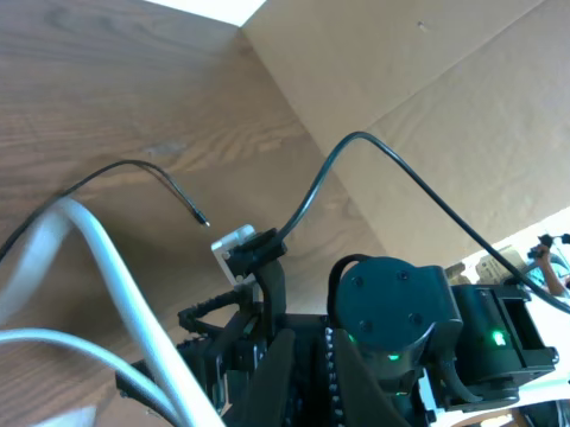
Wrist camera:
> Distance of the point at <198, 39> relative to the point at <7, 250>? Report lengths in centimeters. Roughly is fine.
The distance is about 60cm.
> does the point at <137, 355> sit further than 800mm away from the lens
nope
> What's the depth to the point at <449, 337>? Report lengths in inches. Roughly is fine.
Looks like 9in.
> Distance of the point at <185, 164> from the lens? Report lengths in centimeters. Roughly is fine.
About 60cm.
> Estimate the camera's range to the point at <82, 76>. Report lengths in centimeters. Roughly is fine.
53cm.
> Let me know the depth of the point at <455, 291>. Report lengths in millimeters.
It's roughly 280mm from the lens.
